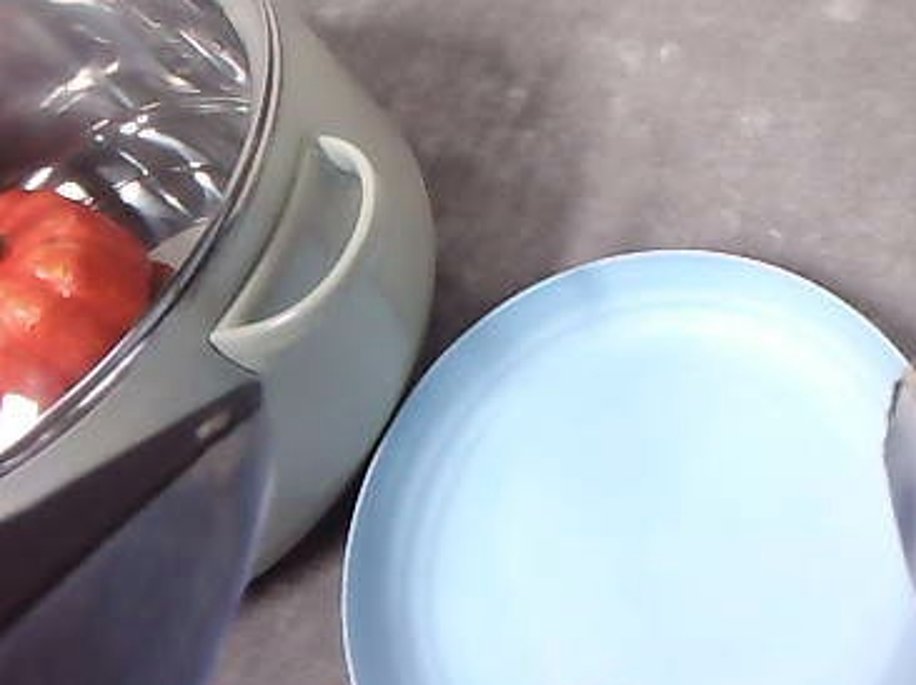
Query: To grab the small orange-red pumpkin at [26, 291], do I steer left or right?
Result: left
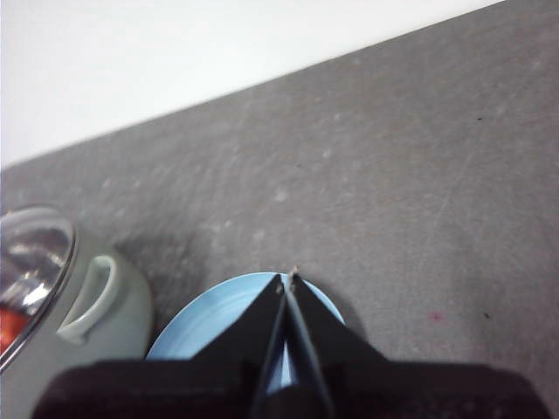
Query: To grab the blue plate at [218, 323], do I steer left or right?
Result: left
